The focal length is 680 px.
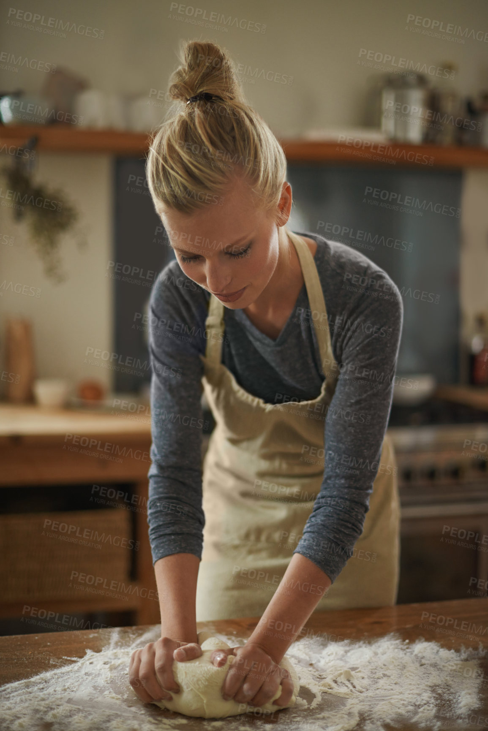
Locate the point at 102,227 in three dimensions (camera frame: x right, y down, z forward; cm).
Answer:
(-56, -55, 268)

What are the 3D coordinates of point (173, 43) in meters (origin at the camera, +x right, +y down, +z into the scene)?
(-0.27, -1.25, 2.63)

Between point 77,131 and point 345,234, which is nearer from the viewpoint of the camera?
point 77,131

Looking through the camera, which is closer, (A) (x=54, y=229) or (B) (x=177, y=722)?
(B) (x=177, y=722)

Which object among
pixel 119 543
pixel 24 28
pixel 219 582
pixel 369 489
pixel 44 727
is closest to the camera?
pixel 44 727

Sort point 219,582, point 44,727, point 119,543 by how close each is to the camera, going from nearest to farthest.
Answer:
point 44,727
point 219,582
point 119,543

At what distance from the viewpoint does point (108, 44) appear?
260 centimetres

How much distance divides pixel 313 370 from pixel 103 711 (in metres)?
0.64

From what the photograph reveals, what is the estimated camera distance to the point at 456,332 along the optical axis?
296cm

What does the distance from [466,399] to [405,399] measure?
0.24m

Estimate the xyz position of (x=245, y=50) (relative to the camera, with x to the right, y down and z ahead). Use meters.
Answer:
(0.01, -1.26, 2.70)

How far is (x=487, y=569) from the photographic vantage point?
239 cm

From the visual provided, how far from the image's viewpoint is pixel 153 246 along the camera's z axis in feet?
8.77

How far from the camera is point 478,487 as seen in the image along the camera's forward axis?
7.87ft

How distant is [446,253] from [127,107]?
1445 mm

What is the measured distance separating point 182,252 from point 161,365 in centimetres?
26

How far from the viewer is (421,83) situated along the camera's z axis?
2.64 metres

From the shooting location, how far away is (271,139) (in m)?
1.01

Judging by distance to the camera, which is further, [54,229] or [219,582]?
[54,229]

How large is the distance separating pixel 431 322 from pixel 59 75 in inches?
69.9

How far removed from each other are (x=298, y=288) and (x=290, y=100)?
1824 millimetres

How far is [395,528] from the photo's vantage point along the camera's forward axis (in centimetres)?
136

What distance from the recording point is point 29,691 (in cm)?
90
